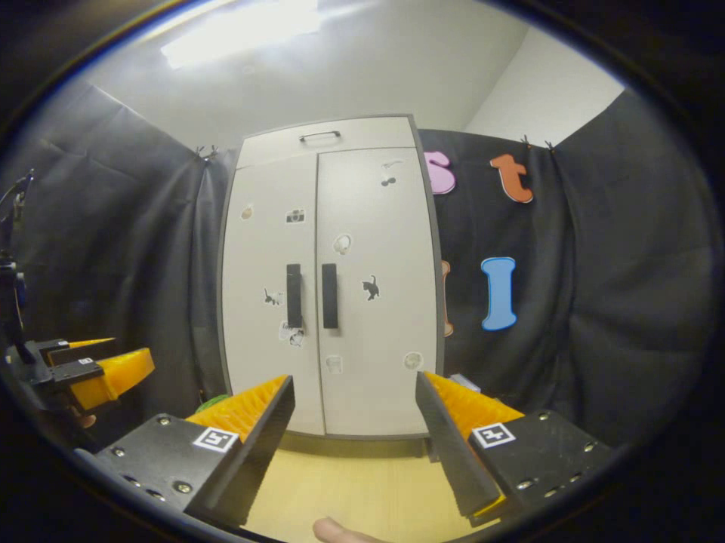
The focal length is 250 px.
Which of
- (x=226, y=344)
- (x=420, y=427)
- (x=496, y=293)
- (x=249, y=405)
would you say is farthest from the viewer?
(x=496, y=293)

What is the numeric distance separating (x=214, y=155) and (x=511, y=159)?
1481 mm

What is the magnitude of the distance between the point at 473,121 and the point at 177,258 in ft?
8.307

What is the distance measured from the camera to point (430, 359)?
1.510 feet

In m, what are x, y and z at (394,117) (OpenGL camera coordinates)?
(0.101, 0.520, -0.580)

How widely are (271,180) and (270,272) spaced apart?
27.9 cm

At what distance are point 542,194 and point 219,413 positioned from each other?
1249 millimetres

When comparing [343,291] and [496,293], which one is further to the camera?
[496,293]

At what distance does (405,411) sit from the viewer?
454 mm

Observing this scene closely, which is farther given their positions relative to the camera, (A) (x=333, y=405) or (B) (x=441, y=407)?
(A) (x=333, y=405)

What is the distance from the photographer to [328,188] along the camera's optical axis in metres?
0.541

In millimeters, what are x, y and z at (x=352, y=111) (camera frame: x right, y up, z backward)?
(-70, 1595, -1686)

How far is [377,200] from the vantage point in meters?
0.525

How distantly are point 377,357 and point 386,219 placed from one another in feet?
1.103

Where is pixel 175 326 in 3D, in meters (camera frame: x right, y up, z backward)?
(-0.741, -0.243, -0.732)

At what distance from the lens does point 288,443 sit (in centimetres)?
53.5

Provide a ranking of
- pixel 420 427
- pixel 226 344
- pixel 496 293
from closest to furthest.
pixel 420 427 < pixel 226 344 < pixel 496 293

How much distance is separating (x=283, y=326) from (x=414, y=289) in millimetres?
295

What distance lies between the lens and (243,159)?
23.35 inches

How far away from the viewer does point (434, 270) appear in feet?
1.606

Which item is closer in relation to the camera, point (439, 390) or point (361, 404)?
point (439, 390)

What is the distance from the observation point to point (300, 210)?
537mm

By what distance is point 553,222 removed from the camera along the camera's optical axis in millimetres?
803
